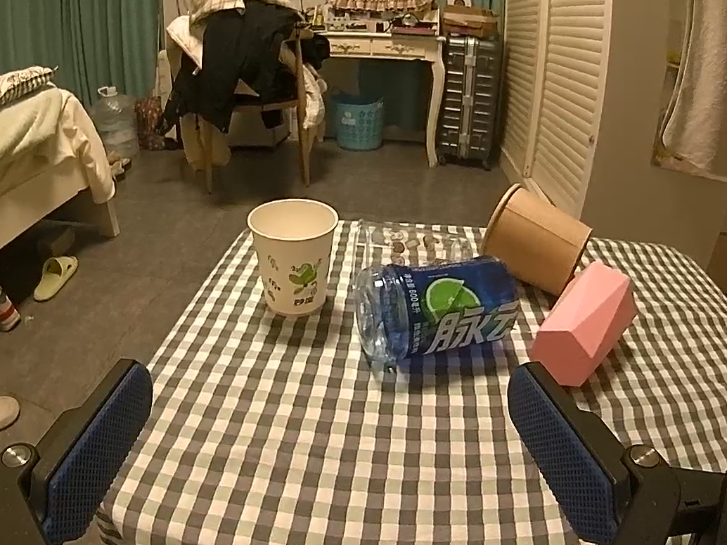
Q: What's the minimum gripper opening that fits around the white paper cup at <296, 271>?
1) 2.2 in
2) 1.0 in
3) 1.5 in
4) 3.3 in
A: 1
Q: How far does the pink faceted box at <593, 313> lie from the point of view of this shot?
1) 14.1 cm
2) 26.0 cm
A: 2
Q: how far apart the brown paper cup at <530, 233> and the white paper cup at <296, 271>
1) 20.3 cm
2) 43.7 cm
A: 1
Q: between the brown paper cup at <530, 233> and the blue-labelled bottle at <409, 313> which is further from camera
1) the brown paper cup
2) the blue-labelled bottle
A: 1
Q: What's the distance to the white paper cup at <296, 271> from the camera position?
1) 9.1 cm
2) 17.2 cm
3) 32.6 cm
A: 3
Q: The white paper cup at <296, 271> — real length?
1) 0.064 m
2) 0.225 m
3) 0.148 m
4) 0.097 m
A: 4
